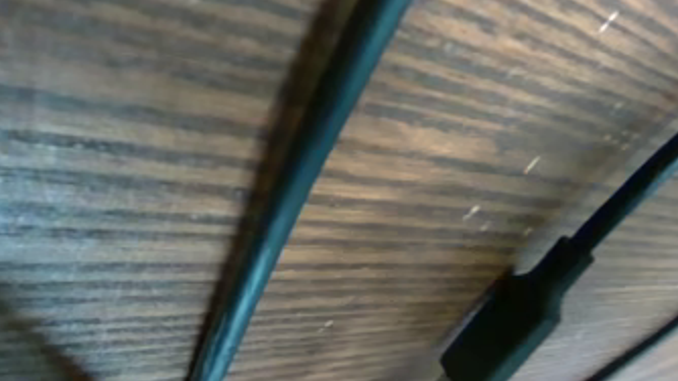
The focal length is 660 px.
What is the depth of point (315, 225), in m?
0.081
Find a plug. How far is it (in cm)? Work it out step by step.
Location: (514, 321)
Edge pixels: (482, 302), (535, 349)
Size in pixels = sqrt((535 - 482)^2 + (349 - 302)^2) = 71 px
Physical size ≈ 1.2 cm
Depth = focal length * physical size / size in pixels = 660 * 1.2 / 71 = 11.2 cm
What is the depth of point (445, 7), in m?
0.064
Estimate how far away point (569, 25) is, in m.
0.075
